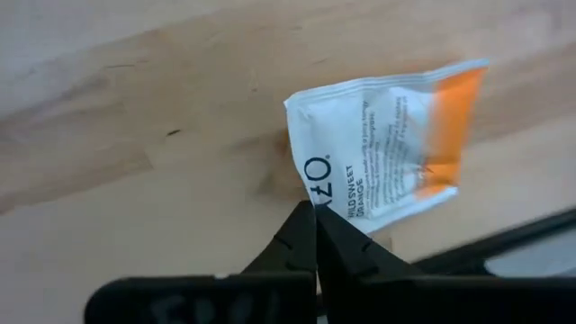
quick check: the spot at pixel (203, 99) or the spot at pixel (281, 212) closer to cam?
the spot at pixel (203, 99)
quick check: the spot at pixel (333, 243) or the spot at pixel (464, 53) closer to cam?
the spot at pixel (333, 243)
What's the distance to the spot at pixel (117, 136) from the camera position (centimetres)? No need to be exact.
11 cm
